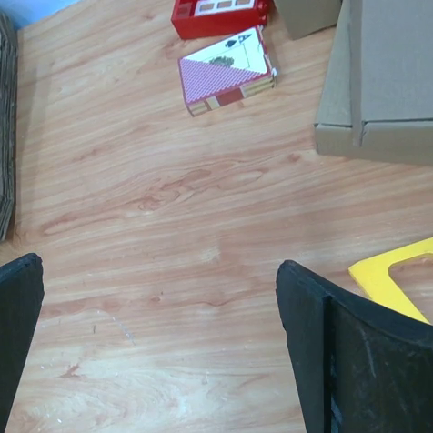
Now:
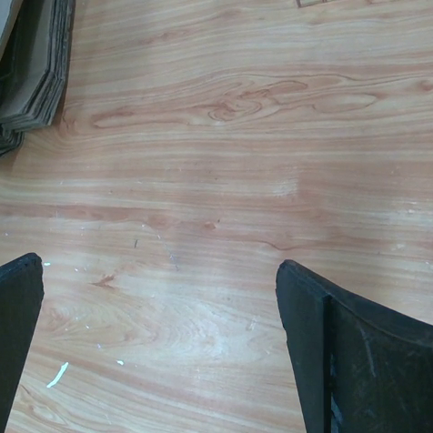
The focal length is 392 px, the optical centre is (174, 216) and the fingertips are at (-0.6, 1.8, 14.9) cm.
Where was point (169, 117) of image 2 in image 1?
[107, 215]
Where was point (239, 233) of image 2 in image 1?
[181, 299]
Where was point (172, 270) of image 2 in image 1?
[129, 346]
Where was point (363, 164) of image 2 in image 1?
[264, 223]
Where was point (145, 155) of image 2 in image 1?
[90, 250]
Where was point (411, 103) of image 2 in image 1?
[287, 171]
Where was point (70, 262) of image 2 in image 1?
[36, 361]
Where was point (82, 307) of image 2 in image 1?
[52, 403]
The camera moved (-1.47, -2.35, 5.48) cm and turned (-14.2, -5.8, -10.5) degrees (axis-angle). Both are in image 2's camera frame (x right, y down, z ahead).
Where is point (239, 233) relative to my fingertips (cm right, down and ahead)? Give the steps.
Match in image 1: (181, 299)
Lens distortion: small
With the camera's turn undone = (181, 299) rotated by (14.2, 5.8, 10.5) degrees = (214, 205)
Parallax in y = 205 - 233 = -28 px
Pixels from centre = 205 - 216 = -11 px
Depth = (focal length * move down - pixels from centre * move ahead) / parallax = (392 * (-2.35) - (-11) * 5.48) / (-28) = (-921.2 - (-60.28)) / (-28) = -860.92 / (-28) = 30.7 cm
Right of the camera = (x - centre x) * depth / focal length = (239 - 174) * 30.7 / 392 = 5.1 cm
Down from the camera = (y - centre y) * depth / focal length = (233 - 216) * 30.7 / 392 = 1.3 cm
Offset = (right, down, depth) - fingertips = (5.1, 1.3, 30.7) - (-0.6, 1.8, 14.9) = (5.7, -0.5, 15.8) cm
Between the fingers? no
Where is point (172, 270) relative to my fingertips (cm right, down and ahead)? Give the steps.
Match in image 1: (129, 346)
Lens distortion: small
With the camera's turn undone = (129, 346) rotated by (14.2, 5.8, 10.5) degrees = (157, 238)
Parallax in y = 238 - 270 = -32 px
Pixels from centre = 238 - 216 = 22 px
Depth = (focal length * move down - pixels from centre * move ahead) / parallax = (392 * (-2.35) - 22 * 5.48) / (-32) = (-921.2 - 120.56) / (-32) = -1041.76 / (-32) = 32.6 cm
Right of the camera = (x - centre x) * depth / focal length = (172 - 174) * 32.6 / 392 = -0.2 cm
Down from the camera = (y - centre y) * depth / focal length = (270 - 216) * 32.6 / 392 = 4.5 cm
Offset = (right, down, depth) - fingertips = (-0.2, 4.5, 32.6) - (-0.6, 1.8, 14.9) = (0.4, 2.7, 17.7) cm
Between the fingers? no
